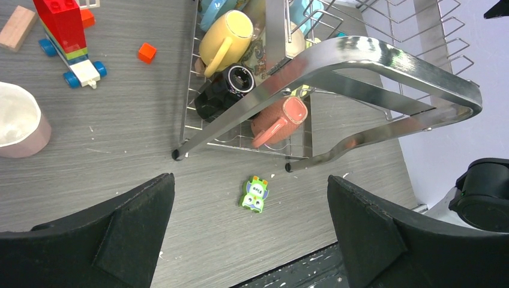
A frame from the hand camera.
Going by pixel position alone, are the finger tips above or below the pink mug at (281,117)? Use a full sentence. The finger tips appear below the pink mug at (281,117) in the photo.
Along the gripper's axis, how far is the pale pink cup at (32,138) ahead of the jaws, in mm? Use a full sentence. For the fingertips to be even with the pale pink cup at (32,138), the arm must advance 136 millimetres.
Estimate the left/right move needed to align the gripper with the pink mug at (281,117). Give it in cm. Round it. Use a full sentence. I need to move sideways to line up with the pink mug at (281,117), and the move is 5 centimetres right.
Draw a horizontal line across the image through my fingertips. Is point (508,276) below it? Yes.
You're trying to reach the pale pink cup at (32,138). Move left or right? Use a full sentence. Relative to the end effector, the pale pink cup at (32,138) falls on the left.
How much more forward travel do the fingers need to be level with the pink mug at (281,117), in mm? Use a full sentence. Counting only the direction the gripper points, the pink mug at (281,117) is ahead of the jaw tips by 257 millimetres.
